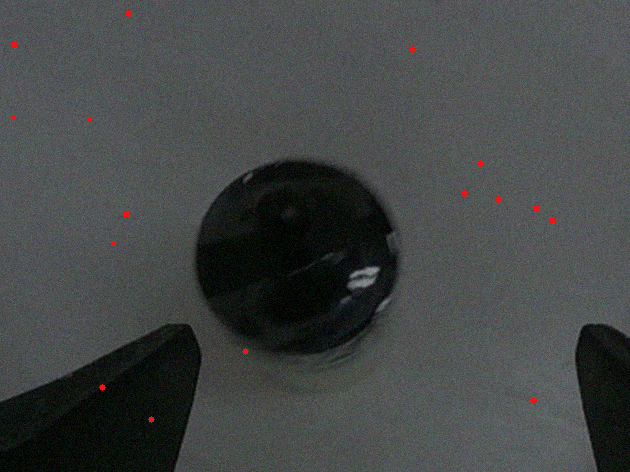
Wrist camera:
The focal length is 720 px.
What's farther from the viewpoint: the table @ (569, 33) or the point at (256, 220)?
the table @ (569, 33)
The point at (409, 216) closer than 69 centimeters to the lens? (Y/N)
Y
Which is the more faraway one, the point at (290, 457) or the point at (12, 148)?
the point at (12, 148)
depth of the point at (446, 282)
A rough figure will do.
32 centimeters
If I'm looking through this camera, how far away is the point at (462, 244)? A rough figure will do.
33 centimeters
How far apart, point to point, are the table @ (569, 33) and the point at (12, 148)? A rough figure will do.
28 centimeters
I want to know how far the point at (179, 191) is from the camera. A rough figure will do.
34 centimeters
